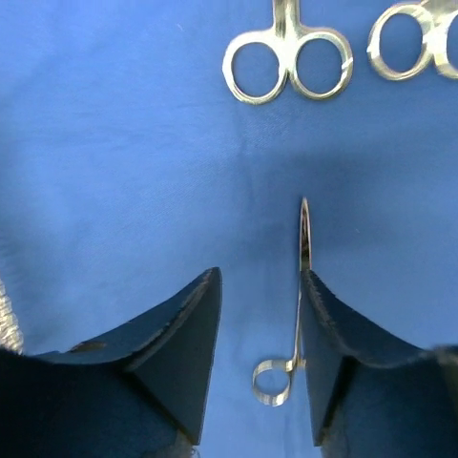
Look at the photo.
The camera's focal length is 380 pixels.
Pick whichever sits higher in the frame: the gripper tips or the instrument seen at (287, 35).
The instrument seen at (287, 35) is higher in the frame.
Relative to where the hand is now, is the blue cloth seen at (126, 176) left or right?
My answer: left.
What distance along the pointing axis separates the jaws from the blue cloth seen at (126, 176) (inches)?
Around 2.0 in forward.
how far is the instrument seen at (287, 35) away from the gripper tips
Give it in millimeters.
99 mm from the fingertips.
